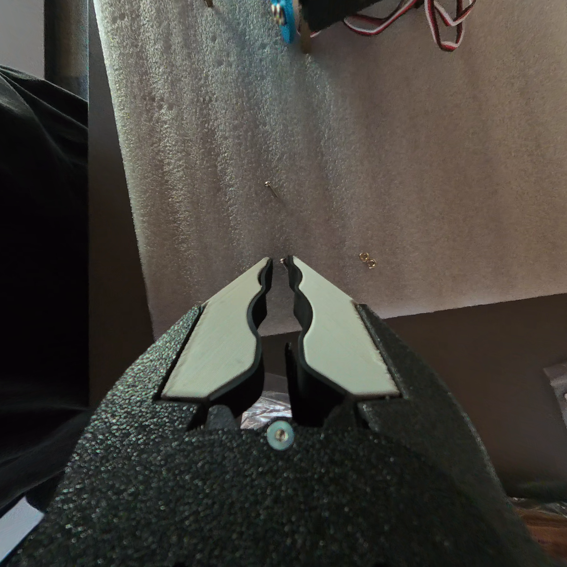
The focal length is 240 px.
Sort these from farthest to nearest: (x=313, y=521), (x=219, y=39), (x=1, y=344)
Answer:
(x=219, y=39)
(x=1, y=344)
(x=313, y=521)

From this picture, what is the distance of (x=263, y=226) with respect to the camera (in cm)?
15.7

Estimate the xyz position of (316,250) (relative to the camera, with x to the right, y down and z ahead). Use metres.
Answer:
(0.022, -0.021, 0.154)

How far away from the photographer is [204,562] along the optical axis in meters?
0.037

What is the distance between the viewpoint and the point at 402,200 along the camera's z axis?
14.8 centimetres

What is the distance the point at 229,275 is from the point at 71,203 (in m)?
0.120

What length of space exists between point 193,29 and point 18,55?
167.6 centimetres

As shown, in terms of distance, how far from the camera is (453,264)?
146 millimetres

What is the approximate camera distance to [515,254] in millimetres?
142

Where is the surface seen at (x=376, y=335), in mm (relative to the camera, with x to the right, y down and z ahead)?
(32, 18, 82)

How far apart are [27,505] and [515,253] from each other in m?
1.996

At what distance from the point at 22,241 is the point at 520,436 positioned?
325 mm

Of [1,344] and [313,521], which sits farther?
[1,344]

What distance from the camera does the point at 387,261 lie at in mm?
150

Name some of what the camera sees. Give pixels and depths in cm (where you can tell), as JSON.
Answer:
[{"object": "small screw", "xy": [283, 260]}, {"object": "foam sheet", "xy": [399, 153], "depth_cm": 14.7}]

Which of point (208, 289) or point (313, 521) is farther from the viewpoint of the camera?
point (208, 289)

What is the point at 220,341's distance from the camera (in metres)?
0.079

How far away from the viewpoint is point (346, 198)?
0.495 ft
